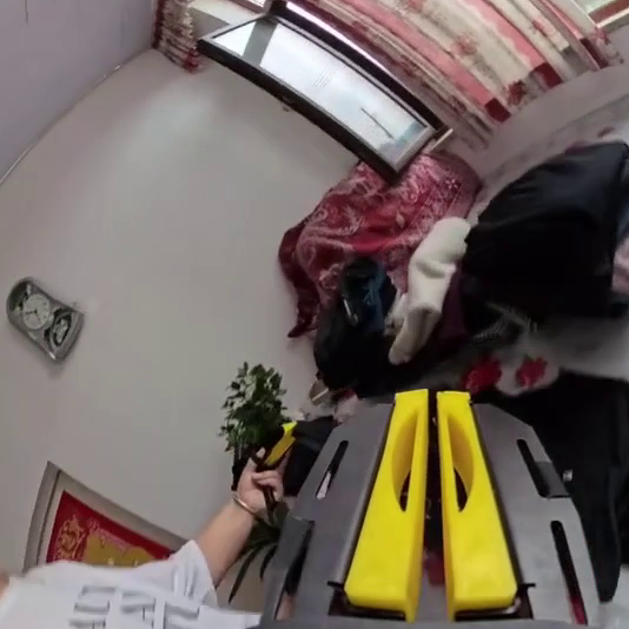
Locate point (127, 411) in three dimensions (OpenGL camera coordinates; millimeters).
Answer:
(-945, -408, -1509)

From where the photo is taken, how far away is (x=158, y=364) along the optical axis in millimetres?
1592

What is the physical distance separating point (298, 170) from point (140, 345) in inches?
49.38

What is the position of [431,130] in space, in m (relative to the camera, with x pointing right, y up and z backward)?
(0.594, 1.105, -1.752)

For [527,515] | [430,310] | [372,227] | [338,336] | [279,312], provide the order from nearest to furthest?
[527,515], [430,310], [338,336], [372,227], [279,312]

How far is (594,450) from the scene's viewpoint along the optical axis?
30.4 cm

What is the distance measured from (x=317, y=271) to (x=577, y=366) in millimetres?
1219

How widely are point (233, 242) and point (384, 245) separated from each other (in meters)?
0.802

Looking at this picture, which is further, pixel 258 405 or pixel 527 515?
pixel 258 405

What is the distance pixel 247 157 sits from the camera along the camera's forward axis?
1.870 meters

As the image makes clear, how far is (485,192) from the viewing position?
1447mm

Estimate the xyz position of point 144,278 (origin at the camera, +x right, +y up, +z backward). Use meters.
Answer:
(-0.866, 0.214, -1.646)

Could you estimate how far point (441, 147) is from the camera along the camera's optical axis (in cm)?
169.3

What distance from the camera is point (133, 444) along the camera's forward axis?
1.478 meters

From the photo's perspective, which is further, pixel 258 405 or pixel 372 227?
pixel 372 227

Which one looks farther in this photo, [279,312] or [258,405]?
[279,312]

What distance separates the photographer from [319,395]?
1421 millimetres

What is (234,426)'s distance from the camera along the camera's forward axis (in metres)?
1.264

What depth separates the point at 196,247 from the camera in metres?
1.735

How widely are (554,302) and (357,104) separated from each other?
167.7 cm

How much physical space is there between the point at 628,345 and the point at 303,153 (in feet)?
6.401

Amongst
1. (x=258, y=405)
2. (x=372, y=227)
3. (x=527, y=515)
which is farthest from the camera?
(x=372, y=227)

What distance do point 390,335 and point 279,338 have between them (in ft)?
3.191
